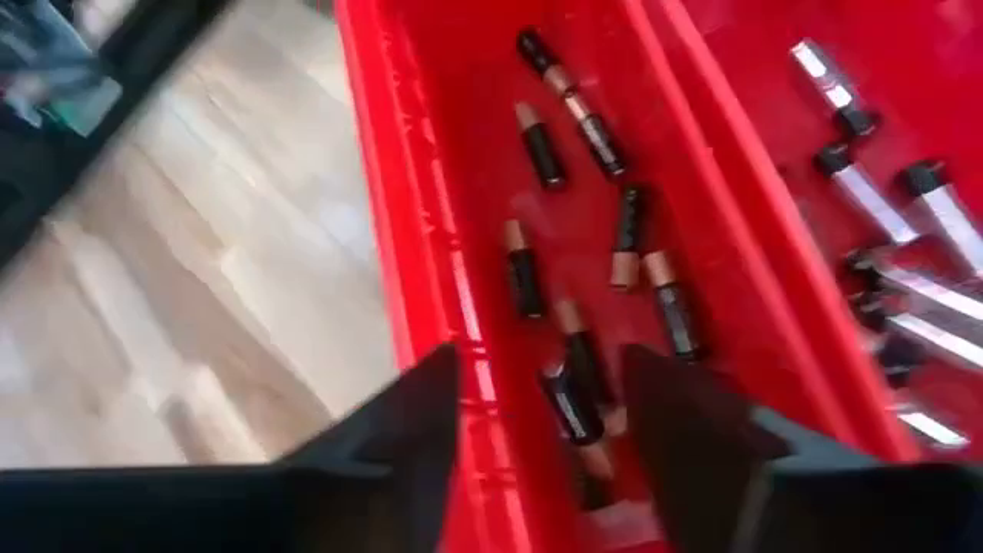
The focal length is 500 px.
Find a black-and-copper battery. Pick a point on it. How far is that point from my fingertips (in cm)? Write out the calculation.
Where the fingertips would meet: at (550, 360), depth ≈ 10.9 cm
Black-and-copper battery: at (527, 292), depth ≈ 23.2 cm
Ahead = object depth - fingertip depth = 23.2 - 10.9 = 12.3 cm
Right of the fingertips ≈ 0.1 cm
Down from the fingertips ≈ -1.1 cm
Distance = √(ahead² + right² + down²) = √(12.3² + 0.1² + (-1.1)²) = 12.3 cm
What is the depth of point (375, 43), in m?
0.208
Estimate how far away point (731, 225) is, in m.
0.123
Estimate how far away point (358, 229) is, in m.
0.289
